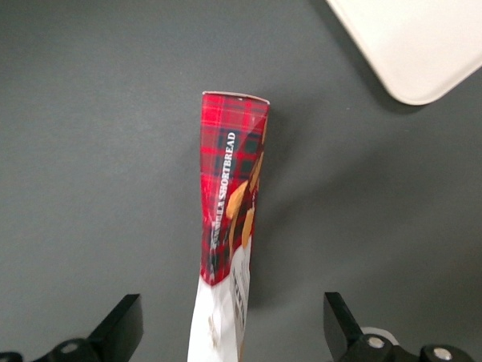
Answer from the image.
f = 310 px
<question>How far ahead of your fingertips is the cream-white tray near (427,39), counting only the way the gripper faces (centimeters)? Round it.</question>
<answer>It's 14 cm.</answer>
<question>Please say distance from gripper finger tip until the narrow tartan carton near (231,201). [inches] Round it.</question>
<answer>2 in in a straight line.</answer>
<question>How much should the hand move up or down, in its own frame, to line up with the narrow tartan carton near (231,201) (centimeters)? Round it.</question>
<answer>You'd move 4 cm up.</answer>
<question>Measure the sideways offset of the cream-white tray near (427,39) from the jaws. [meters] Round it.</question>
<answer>Looks like 0.16 m right.</answer>
